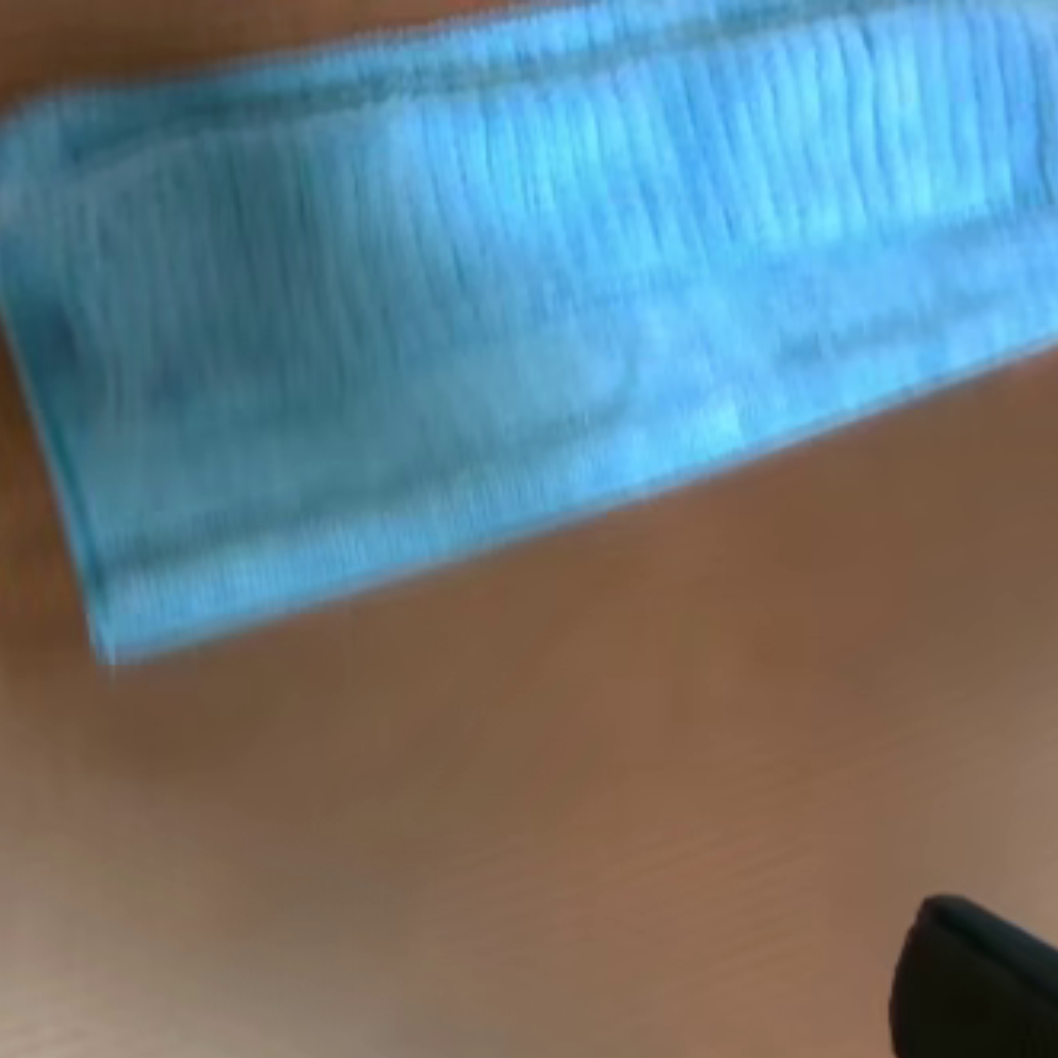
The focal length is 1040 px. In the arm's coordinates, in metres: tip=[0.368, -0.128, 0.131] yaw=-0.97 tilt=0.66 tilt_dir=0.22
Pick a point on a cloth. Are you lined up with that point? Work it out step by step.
Cloth: at (449, 276)
Spot straight below the gripper: (225, 817)
Gap right in the picture ≈ 0.045 m
Gap up in the picture ≈ 0.126 m
Picture right, in the arm's axes = (cos(yaw), sin(yaw)) = (cos(-0.97), sin(-0.97)) = (0.565, -0.825)
Picture up, in the arm's axes = (-sin(yaw), cos(yaw)) = (0.825, 0.565)
Move = gap right * picture right + gap up * picture up = 0.045 * (0.565, -0.825) + 0.126 * (0.825, 0.565) = (0.129, 0.034) m
Goal = tip + move = (0.368, -0.128) + (0.129, 0.034) = (0.497, -0.094) m
Length of the move = sqrt(0.129^2 + 0.034^2) = 0.133 m
Lined up (within 0.02 m)? 0.133 >= 0.02, so no
